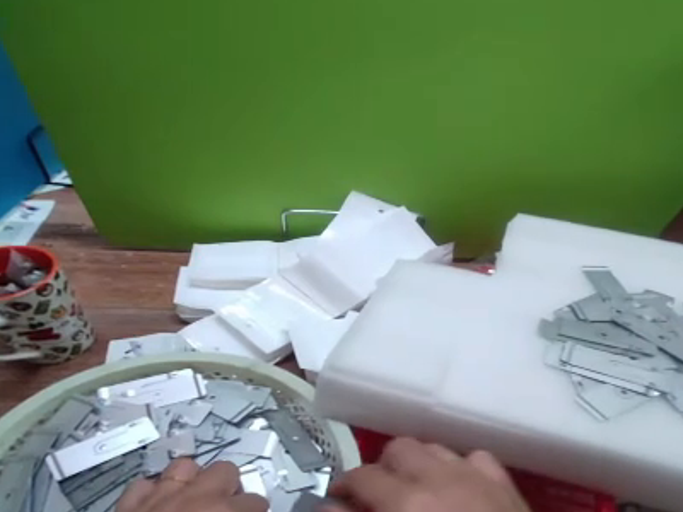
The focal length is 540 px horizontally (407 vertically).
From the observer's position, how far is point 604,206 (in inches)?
22.91

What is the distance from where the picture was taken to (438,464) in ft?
0.799

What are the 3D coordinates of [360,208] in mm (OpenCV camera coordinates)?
(18, -59, 533)

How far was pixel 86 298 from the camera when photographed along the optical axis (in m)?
0.549

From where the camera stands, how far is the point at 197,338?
1.512 ft

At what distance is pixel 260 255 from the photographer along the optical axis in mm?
529

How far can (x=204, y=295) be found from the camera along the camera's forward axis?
1.612ft

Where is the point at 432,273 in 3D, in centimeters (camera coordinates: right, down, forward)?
(6.7, 1.9, 39.8)

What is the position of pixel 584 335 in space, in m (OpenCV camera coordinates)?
(0.157, 0.069, 0.339)

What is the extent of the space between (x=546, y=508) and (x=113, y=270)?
0.507 metres

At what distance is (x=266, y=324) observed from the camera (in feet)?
1.513

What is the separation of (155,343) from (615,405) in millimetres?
383

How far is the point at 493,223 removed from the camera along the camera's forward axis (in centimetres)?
56.6

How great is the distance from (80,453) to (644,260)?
1.475 feet

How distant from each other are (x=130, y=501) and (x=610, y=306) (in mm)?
341

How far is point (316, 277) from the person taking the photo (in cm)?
49.3
